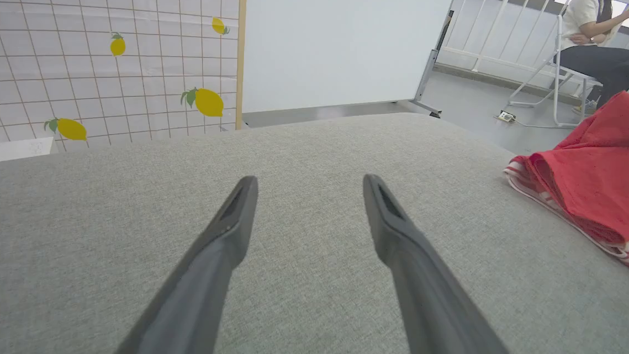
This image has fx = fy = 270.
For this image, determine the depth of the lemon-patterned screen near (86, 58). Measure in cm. 54.5 cm
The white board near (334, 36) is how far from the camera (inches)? 41.6 in
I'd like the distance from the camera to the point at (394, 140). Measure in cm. 38.4 cm
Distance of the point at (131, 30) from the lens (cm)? 56.5 cm
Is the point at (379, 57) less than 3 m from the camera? yes
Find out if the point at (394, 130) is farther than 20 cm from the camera yes
